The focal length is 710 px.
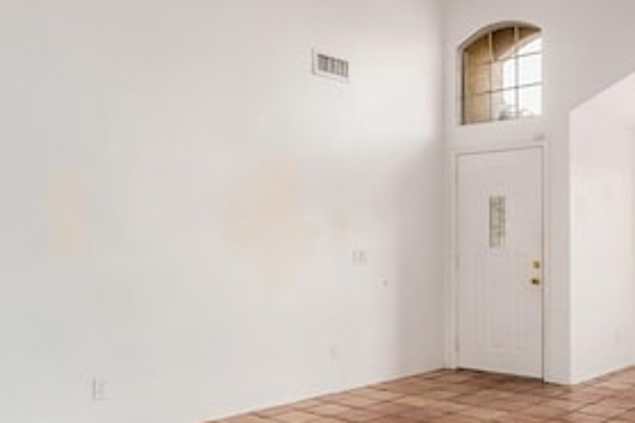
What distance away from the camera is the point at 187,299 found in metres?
4.74

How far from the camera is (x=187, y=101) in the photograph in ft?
15.8

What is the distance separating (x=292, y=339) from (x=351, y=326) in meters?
0.62

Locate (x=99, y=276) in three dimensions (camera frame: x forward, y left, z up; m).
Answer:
(4.36, 1.25, -0.39)

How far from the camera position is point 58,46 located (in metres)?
4.27

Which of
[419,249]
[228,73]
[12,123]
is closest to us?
[12,123]

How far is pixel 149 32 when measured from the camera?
4.64m

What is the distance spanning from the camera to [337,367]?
5.67 meters

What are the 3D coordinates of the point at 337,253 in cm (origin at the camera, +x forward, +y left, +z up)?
(568, -18, -34)

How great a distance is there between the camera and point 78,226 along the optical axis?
4.29m

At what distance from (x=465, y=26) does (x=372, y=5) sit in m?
1.00

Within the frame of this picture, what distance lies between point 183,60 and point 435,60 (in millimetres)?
2669

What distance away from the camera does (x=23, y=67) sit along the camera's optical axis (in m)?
4.15

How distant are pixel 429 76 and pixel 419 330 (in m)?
2.32

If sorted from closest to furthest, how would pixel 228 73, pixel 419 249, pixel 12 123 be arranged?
pixel 12 123, pixel 228 73, pixel 419 249

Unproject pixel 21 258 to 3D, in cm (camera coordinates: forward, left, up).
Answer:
(409, 157, -26)

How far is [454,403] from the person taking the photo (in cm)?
515

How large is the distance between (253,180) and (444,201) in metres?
2.19

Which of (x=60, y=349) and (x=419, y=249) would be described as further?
(x=419, y=249)

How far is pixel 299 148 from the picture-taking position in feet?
17.8

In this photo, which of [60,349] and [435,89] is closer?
[60,349]

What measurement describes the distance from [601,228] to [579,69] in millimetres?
1454

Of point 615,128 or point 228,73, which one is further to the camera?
point 615,128
